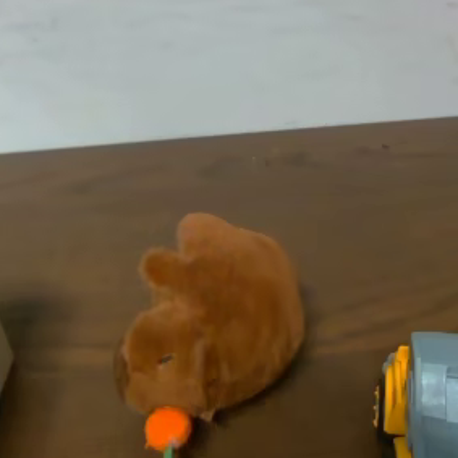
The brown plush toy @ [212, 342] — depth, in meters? approximately 0.257 m
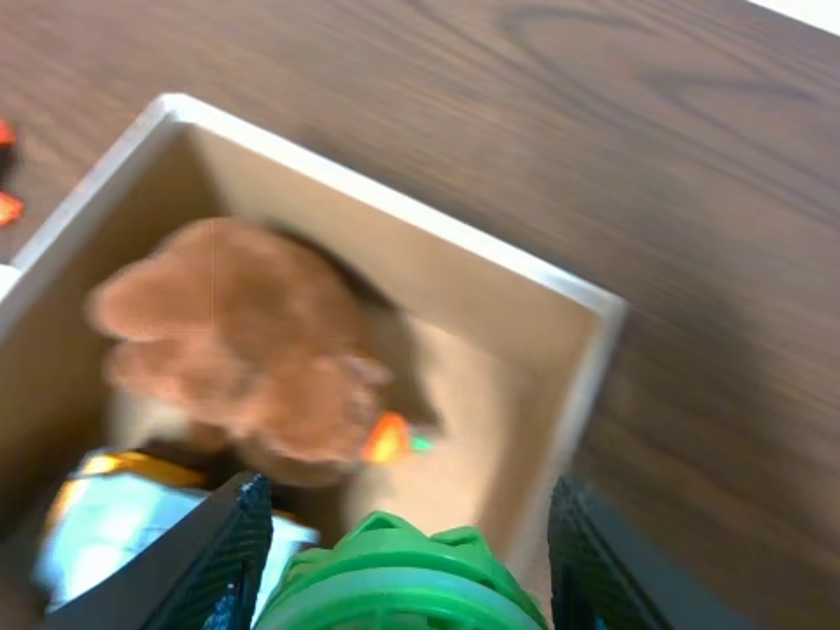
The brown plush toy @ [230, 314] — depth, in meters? approximately 0.211 m
